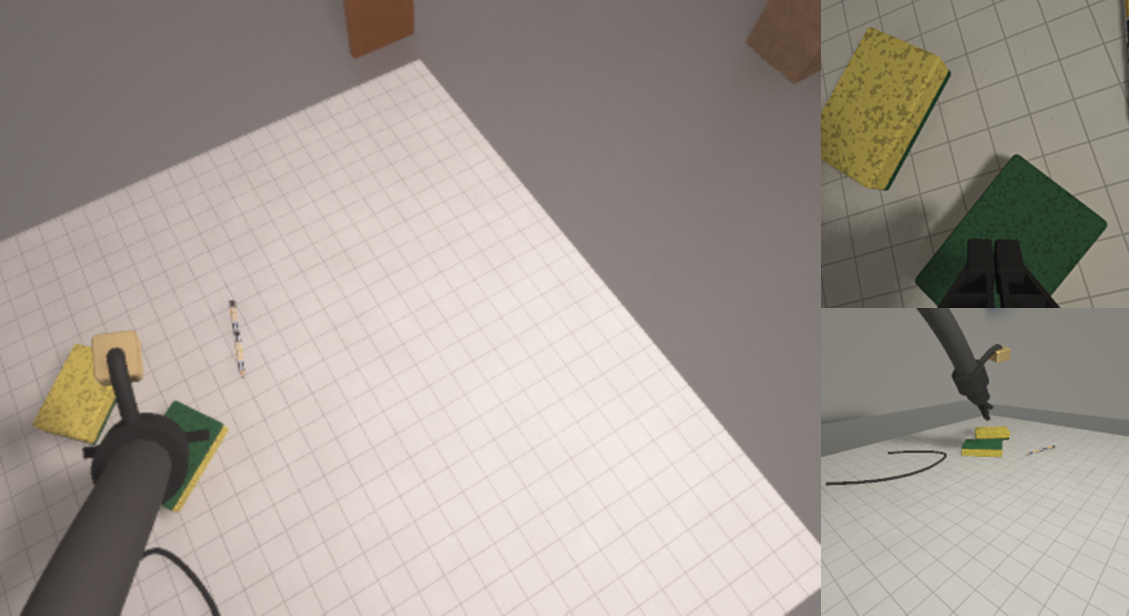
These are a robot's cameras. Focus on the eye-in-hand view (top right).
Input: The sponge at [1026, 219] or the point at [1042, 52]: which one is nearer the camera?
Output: The sponge at [1026, 219] is in front.
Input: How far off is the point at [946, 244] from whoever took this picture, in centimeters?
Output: 20.0cm, roughly.
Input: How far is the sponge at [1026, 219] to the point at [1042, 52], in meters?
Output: Somewhere around 0.121m.
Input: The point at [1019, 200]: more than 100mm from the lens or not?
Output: Yep.
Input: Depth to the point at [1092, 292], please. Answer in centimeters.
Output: Estimated at 19.9cm.
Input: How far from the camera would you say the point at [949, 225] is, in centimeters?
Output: Its depth is about 22.9cm.
